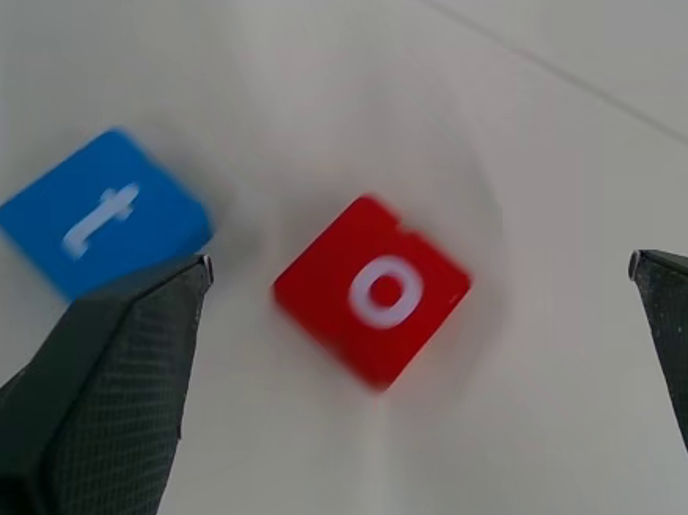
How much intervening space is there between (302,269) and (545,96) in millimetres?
80

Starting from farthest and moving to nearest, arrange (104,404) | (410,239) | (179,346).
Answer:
(410,239) → (179,346) → (104,404)

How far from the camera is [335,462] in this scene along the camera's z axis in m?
0.11

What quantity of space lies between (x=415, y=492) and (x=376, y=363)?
0.02 meters

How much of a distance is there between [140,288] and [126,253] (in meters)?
0.04

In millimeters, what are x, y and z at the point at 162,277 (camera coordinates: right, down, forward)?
(-27, 3, 94)

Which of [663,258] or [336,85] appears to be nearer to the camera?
[663,258]

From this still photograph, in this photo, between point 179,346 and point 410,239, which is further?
point 410,239

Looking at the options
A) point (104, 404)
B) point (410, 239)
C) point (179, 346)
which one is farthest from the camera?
point (410, 239)

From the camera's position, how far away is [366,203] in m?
0.13

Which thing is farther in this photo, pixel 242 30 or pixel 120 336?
pixel 242 30

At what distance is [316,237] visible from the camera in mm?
135

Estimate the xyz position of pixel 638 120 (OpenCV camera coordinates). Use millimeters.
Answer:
(76, -35, 152)

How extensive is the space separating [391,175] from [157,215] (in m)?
0.05

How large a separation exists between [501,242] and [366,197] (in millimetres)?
31

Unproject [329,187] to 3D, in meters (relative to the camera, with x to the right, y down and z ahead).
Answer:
(-0.003, -0.016, 0.139)

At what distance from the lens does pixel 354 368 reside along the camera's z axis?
12.0 centimetres

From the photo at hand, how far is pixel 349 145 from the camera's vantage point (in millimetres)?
144

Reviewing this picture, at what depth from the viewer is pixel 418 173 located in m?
0.14

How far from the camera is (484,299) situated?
12.9 cm

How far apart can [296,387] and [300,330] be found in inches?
0.47

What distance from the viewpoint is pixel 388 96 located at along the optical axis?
0.496 ft

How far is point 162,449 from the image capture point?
0.08 m
